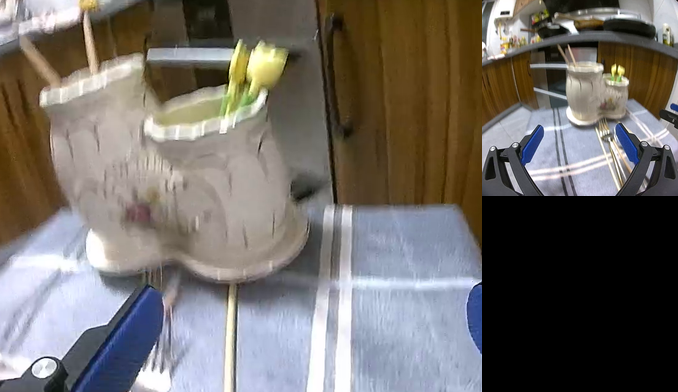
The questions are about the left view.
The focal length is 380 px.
How far away from the viewer does the fork at [144, 386] sit?
20.0 cm

Range to the spot at [191, 24]?
68.2 cm

In this image, which is closer: the spot at [333, 76] or the holder at [175, 174]?
the holder at [175, 174]

What's the z-distance of the spot at [470, 17] from the camera?
25.1 cm

Range to the spot at [104, 13]?
110.2 cm

